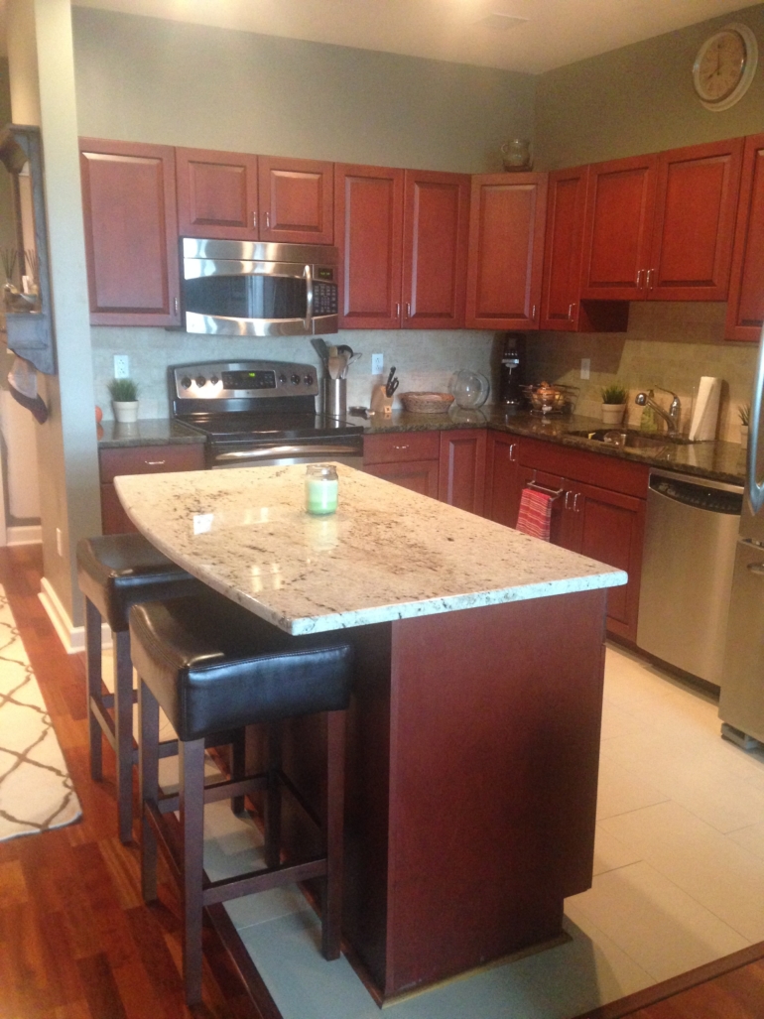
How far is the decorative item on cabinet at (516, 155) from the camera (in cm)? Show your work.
Opposite edges: (516, 138), (516, 172)
Real size ≈ 17.2 cm
Apparent size = 172 − 138 = 34 px
Focal length ≈ 970 px
Depth = focal length × real size ÷ apparent size = 970 × 17.2 ÷ 34 = 490.7 cm
